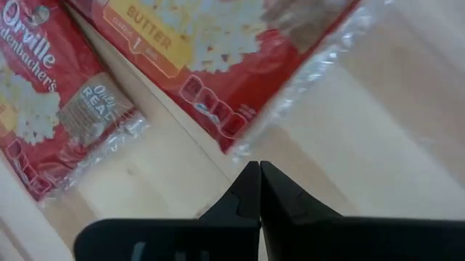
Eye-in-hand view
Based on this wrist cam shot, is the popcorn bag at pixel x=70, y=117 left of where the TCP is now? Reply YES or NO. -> YES
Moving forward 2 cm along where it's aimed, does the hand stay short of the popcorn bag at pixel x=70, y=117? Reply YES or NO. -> YES
